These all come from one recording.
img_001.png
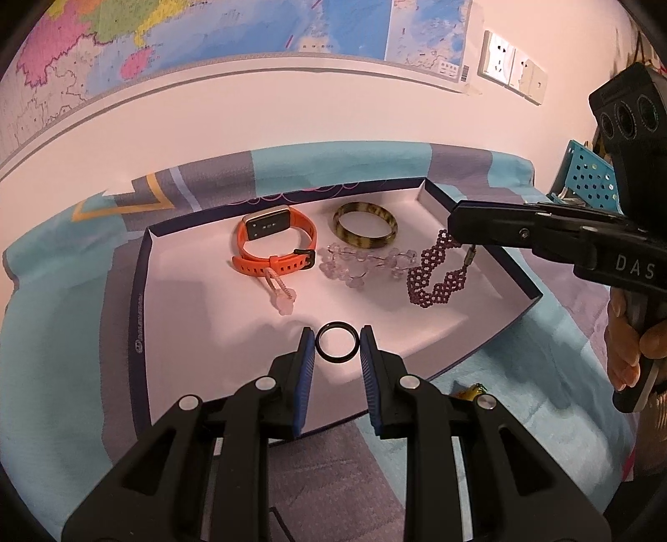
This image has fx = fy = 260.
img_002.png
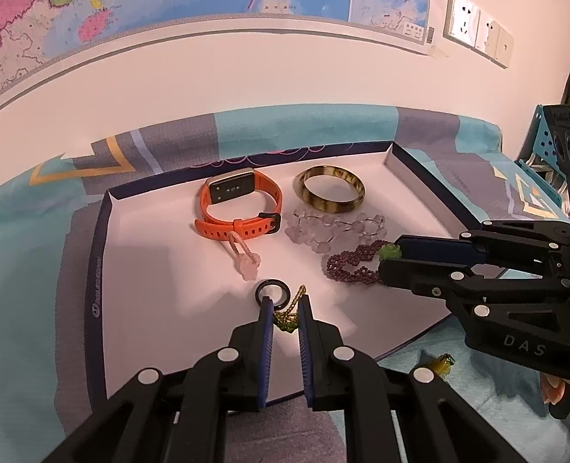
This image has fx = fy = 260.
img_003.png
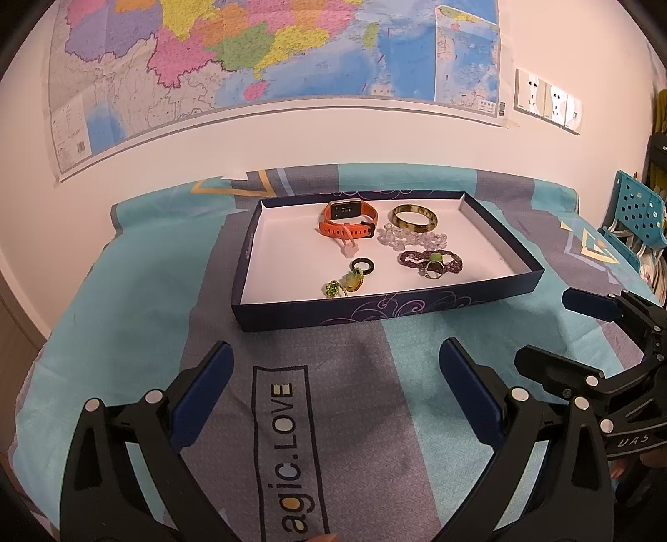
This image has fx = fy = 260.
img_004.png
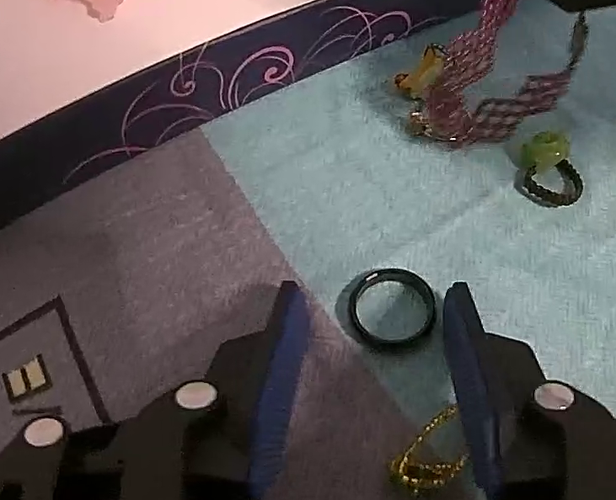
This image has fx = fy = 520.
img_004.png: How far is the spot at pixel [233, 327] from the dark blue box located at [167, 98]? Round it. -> 7 centimetres
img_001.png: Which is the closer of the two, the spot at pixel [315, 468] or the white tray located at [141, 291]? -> The spot at pixel [315, 468]
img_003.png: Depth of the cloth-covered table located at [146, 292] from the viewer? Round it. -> 23 centimetres
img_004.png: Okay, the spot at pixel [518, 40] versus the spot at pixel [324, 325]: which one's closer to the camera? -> The spot at pixel [324, 325]
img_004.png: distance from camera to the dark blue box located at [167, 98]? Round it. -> 15 centimetres
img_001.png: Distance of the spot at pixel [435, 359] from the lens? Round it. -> 16 centimetres
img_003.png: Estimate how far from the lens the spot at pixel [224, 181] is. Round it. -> 36 centimetres
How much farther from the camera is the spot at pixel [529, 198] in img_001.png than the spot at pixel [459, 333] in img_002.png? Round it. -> 22 centimetres
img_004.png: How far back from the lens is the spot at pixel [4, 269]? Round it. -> 14 centimetres
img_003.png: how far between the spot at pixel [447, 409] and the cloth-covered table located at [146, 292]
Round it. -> 31 centimetres
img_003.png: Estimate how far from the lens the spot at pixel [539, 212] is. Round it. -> 36 centimetres
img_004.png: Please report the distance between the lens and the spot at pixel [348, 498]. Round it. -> 11 centimetres
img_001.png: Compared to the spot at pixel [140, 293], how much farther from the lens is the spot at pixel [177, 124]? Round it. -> 6 centimetres
